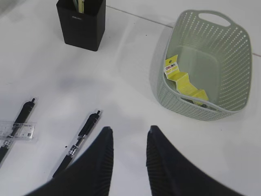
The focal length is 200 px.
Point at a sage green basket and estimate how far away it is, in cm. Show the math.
Location: (240, 52)
Opposite edges: (153, 54), (251, 74)
Size in pixels = sqrt((251 - 153)**2 + (74 - 54)**2) = 100 px
Real size ~ 20.0 cm
Distance from the camera = focal length * real size / size in pixels = 200 * 20.0 / 100 = 40.0 cm
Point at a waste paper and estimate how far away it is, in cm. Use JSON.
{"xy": [183, 80], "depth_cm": 42.3}
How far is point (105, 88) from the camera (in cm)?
40.7
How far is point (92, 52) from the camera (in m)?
0.444
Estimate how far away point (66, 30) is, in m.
0.405
